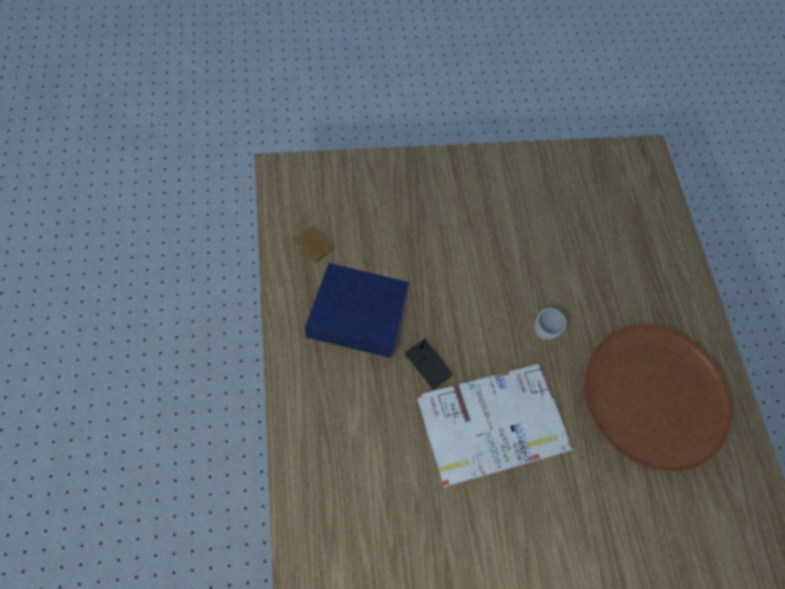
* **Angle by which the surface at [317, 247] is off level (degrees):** 0
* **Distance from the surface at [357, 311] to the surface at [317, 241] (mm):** 151
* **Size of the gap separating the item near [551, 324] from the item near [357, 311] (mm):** 212
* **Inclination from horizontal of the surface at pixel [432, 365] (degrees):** 1
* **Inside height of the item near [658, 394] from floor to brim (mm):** 14
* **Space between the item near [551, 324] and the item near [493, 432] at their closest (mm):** 42
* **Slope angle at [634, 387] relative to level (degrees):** 0
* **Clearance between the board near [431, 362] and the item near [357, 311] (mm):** 18
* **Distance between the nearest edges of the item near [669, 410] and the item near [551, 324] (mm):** 58
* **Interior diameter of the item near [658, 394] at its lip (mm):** 232
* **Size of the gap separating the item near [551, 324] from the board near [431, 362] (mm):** 154
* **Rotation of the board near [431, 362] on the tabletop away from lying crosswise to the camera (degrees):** 53
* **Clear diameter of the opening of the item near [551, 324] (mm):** 43
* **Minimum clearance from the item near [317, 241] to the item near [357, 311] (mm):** 12
